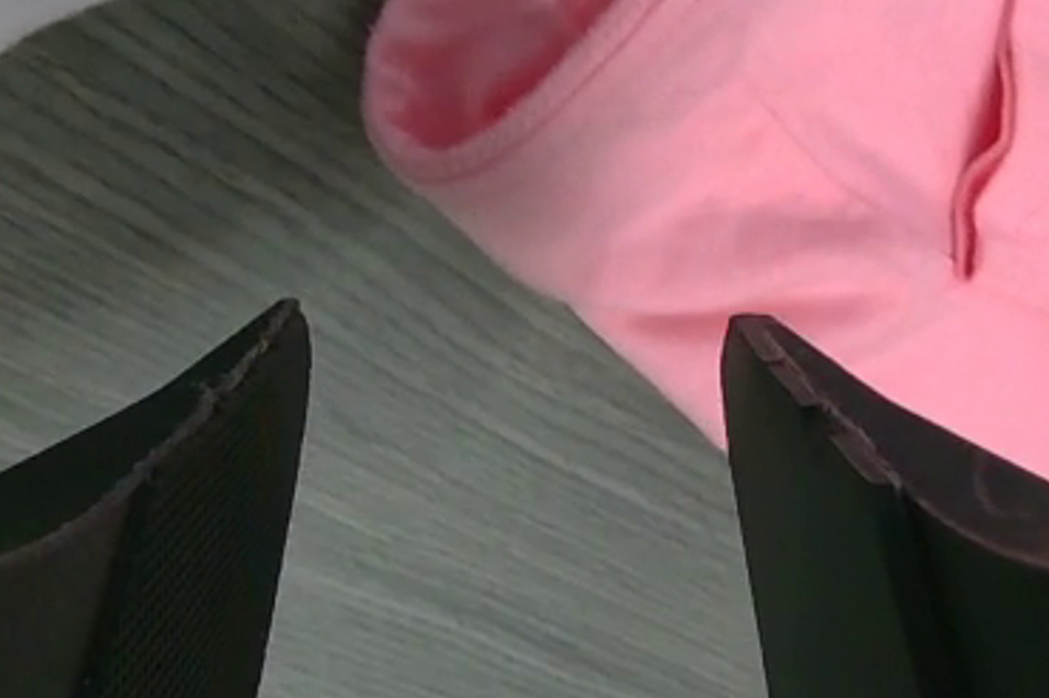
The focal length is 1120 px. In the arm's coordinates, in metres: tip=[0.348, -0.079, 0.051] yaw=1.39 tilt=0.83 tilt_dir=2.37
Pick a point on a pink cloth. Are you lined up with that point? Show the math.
Pink cloth: at (803, 55)
Spot straight below the gripper: (402, 272)
Offset right in the picture ≈ 0.070 m
Offset up in the picture ≈ 0.034 m
Picture right, in the arm's axes = (cos(yaw), sin(yaw)) = (cos(1.39), sin(1.39)) = (0.180, 0.984)
Picture up, in the arm's axes = (-sin(yaw), cos(yaw)) = (-0.984, 0.180)
Move = offset right × picture right + offset up × picture up = 0.070 × (0.180, 0.984) + 0.034 × (-0.984, 0.180) = (-0.021, 0.075) m
Goal = tip + move = (0.348, -0.079) + (-0.021, 0.075) = (0.327, -0.004) m
Length of the move = √((-0.021)² + 0.075²) = 0.078 m
Lined up (within 0.02 m)? 0.078 ≥ 0.02, so no
